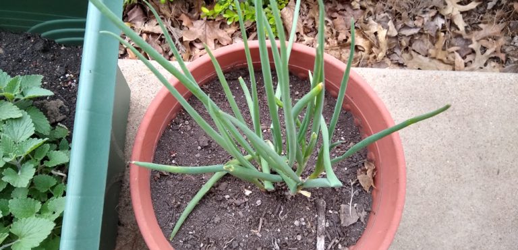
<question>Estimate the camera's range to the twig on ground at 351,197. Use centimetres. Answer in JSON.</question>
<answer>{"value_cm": 73.5}</answer>
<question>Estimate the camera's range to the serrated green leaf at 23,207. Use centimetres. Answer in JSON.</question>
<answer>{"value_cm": 69.8}</answer>
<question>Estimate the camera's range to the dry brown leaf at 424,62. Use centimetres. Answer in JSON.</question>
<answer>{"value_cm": 102.8}</answer>
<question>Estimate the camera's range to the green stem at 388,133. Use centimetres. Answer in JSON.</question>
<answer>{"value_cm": 54.8}</answer>
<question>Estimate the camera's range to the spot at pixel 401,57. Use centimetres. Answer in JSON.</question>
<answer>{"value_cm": 103.6}</answer>
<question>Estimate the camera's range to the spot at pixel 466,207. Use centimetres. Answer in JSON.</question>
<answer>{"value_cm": 89.3}</answer>
